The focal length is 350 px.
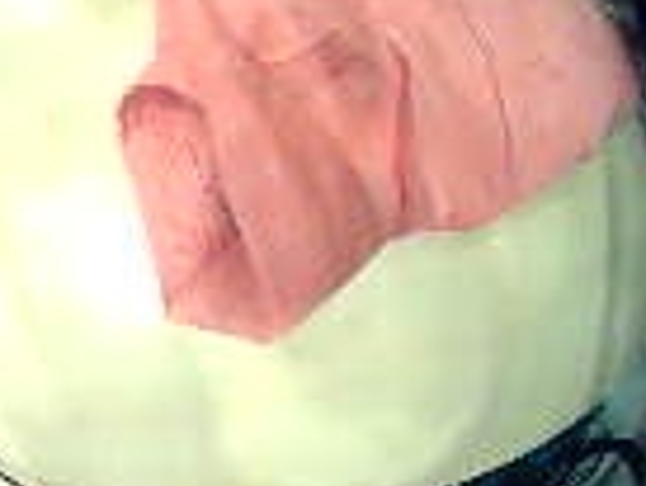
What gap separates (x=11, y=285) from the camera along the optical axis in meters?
0.181

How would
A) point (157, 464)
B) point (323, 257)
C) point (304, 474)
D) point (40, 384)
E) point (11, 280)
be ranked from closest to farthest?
point (323, 257) < point (11, 280) < point (40, 384) < point (157, 464) < point (304, 474)

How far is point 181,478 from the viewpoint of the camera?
10.01 inches

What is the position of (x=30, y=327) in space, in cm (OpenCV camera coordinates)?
(-20.0, 6.4, 19.1)

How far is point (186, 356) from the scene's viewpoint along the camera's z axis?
22.7 cm

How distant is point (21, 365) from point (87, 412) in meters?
0.069

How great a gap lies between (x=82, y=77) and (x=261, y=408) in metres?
0.255

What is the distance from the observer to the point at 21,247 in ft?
0.586

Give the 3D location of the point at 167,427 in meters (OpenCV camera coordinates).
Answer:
(-0.101, 0.142, 0.238)

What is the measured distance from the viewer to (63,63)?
0.167m

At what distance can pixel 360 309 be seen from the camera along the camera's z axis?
0.824ft

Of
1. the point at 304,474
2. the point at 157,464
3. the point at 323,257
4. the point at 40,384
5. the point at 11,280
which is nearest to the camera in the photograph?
the point at 323,257

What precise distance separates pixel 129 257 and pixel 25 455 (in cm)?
23.7

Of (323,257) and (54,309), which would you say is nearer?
(323,257)

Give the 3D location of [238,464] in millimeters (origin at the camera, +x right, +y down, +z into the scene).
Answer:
(-47, 174, 261)

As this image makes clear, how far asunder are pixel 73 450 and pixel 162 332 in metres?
0.153

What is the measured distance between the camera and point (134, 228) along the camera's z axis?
200mm

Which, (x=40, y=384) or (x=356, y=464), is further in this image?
(x=356, y=464)

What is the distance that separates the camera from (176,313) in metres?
0.145

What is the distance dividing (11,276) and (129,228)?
0.101 metres

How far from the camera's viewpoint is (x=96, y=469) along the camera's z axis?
23.4cm

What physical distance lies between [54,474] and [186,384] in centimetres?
17.9
